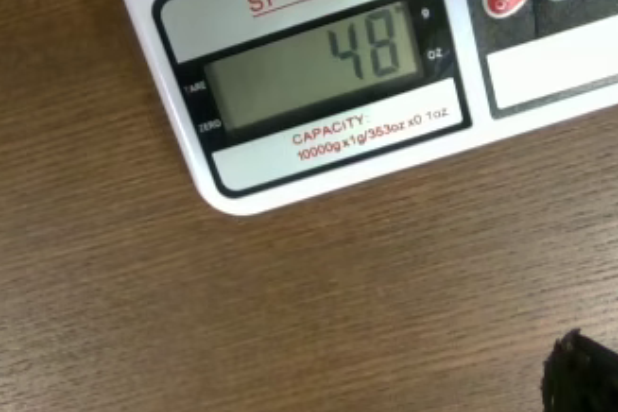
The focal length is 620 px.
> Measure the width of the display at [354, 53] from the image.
1.7 centimetres
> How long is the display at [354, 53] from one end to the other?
Estimated 5.1 centimetres.
